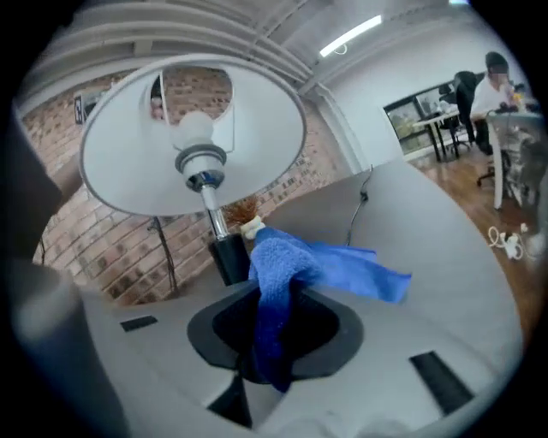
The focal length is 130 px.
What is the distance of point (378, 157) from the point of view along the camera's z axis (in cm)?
246.7

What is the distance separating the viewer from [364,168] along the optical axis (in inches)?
105.82

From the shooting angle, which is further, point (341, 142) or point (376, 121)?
point (341, 142)

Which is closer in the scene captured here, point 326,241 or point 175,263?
point 326,241

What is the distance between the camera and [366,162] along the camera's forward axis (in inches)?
102.85

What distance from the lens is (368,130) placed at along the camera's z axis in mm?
2290

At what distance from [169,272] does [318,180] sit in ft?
5.368

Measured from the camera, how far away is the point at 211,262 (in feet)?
1.943

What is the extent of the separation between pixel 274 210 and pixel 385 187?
2.278 ft

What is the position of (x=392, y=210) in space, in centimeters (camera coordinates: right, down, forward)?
(25.8, -1.3, 22.4)

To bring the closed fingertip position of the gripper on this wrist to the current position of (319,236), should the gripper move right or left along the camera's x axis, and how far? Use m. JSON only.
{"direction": "right", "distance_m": 0.121}

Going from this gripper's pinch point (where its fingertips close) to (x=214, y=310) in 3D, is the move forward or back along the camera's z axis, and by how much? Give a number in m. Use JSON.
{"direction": "back", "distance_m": 0.046}

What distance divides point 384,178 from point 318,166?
4.497 ft

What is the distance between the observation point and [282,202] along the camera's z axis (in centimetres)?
101.4

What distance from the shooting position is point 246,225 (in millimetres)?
548

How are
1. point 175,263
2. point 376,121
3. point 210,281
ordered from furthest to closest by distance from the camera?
1. point 376,121
2. point 175,263
3. point 210,281

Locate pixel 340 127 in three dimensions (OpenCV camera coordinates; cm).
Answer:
(164.5, -223.5, 264.9)

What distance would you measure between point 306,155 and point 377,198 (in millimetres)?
1399

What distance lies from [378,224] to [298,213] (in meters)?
0.370

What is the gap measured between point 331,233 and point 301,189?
0.999m

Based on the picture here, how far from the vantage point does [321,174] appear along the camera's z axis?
1.632m

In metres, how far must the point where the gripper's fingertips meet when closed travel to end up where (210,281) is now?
0.408

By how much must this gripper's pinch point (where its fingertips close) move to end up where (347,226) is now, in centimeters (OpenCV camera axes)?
(18.0, -3.1, 17.7)

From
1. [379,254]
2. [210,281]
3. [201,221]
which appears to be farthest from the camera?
[201,221]

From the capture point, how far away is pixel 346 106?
2.254 meters

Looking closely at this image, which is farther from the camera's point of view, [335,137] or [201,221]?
[335,137]

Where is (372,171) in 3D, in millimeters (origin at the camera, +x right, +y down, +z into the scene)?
(476, -220, 518)
